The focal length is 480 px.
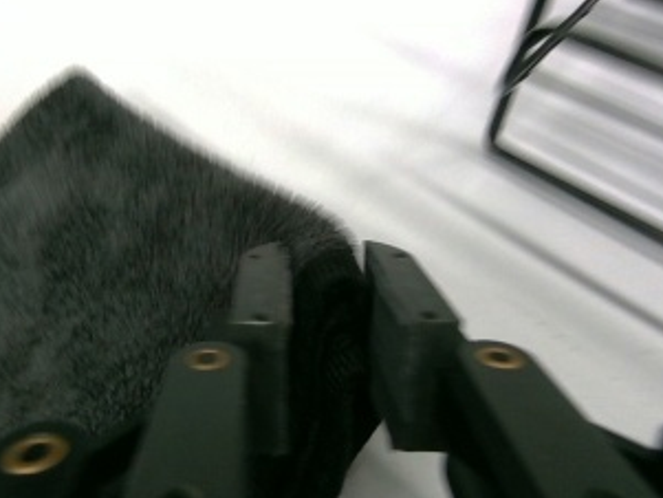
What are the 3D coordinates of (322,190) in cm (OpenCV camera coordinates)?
(-0.3, -1.9, 15.9)

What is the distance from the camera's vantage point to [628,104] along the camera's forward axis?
177mm

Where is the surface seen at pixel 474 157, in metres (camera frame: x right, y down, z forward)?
(0.047, -0.031, 0.166)

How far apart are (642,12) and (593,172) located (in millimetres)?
89

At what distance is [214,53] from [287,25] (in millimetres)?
34

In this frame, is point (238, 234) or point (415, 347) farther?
point (238, 234)

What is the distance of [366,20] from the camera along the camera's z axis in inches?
8.01

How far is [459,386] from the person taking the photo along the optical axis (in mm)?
67

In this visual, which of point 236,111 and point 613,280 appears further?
point 236,111

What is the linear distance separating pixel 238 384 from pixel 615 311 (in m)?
0.118

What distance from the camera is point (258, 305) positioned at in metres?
0.078

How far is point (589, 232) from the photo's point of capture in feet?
0.494

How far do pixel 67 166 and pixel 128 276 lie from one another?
53mm

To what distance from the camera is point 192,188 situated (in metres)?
0.124

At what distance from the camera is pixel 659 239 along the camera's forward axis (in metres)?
0.150

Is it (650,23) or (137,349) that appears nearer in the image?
(137,349)

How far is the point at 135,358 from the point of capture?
92mm
